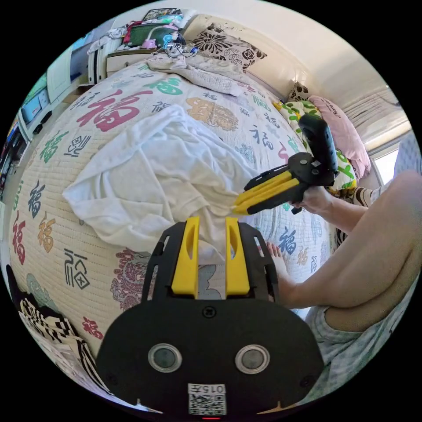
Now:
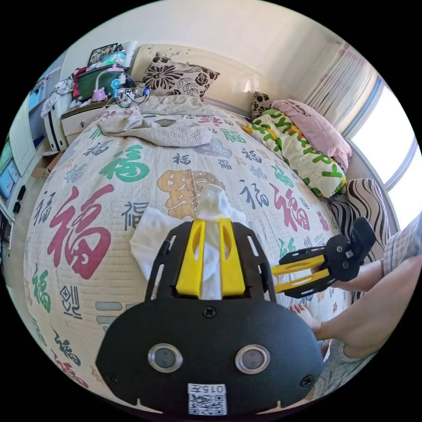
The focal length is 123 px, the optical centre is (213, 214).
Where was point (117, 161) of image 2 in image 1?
[159, 82]
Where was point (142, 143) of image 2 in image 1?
[182, 79]
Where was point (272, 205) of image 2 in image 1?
[275, 152]
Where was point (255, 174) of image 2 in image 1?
[268, 130]
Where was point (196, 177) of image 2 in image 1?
[217, 107]
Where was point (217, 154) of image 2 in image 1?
[240, 105]
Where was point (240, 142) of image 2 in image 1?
[265, 108]
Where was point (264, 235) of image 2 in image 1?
[260, 161]
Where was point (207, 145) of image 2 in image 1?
[234, 97]
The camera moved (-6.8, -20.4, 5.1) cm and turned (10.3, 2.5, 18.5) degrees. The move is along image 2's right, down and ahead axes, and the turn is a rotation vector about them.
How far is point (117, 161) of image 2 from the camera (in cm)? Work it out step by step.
Same point in image 1: (159, 82)
Lens distortion: too large to triangulate
Estimated depth ≈ 29.8 cm
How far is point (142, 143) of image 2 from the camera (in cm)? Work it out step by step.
Same point in image 1: (182, 79)
Lens distortion: too large to triangulate
Estimated depth ≈ 38.7 cm
